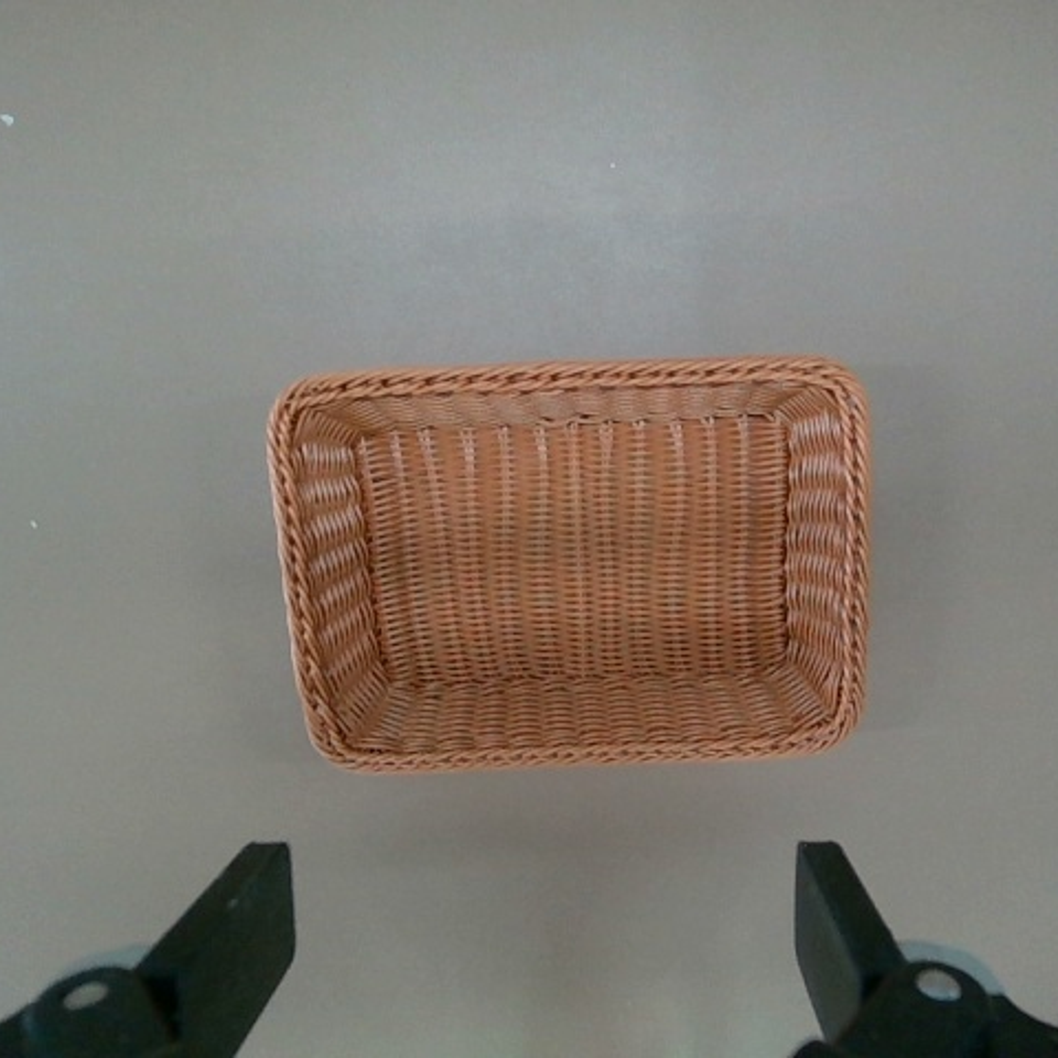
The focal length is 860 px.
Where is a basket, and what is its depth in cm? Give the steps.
Location: (840, 552)
Endpoints: (282, 575), (866, 552)
Size in pixels = √((866 - 282)² + (575 - 552)²) = 584 px
Physical size ≈ 34.0 cm
Depth = focal length · physical size / size in pixels = 860 · 34.0 / 584 = 50.1 cm
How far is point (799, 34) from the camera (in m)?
0.500
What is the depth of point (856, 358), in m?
0.540
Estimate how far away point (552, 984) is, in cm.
62.5
